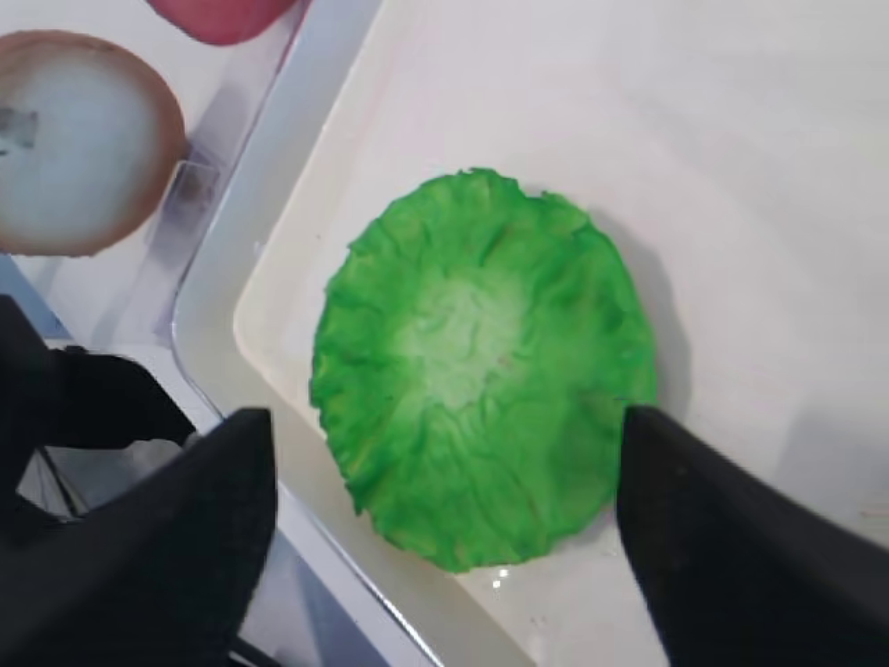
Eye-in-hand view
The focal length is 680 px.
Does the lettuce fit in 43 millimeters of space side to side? No
